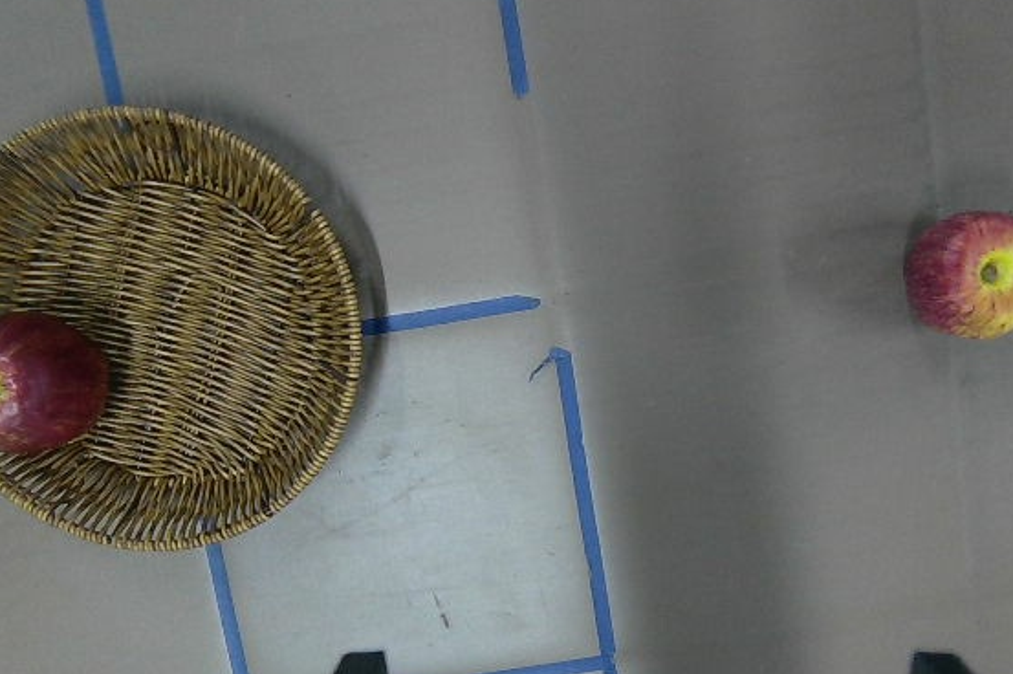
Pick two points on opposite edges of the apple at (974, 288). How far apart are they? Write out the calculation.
Physical size ≈ 6.8 cm
Opposite edges: (974, 211), (974, 337)
Apparent size = 337 - 211 = 126 px
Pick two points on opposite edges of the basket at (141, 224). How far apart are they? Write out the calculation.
Physical size ≈ 24.8 cm
Opposite edges: (164, 112), (164, 550)
Apparent size = 550 - 112 = 438 px
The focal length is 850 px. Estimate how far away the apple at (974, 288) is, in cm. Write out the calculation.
Depth = focal length * physical size / apparent size = 850 * 6.8 / 126 = 45.9 cm
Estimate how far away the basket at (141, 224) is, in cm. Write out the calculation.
Depth = focal length * physical size / apparent size = 850 * 24.8 / 438 = 48.1 cm
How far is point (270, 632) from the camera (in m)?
0.545
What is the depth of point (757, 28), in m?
0.496
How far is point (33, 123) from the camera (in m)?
0.502
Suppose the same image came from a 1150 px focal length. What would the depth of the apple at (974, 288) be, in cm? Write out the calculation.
Depth = focal length * physical size / apparent size = 1150 * 6.8 / 126 = 62.1 cm
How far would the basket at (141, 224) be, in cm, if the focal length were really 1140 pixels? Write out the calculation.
Depth = focal length * physical size / apparent size = 1140 * 24.8 / 438 = 64.5 cm
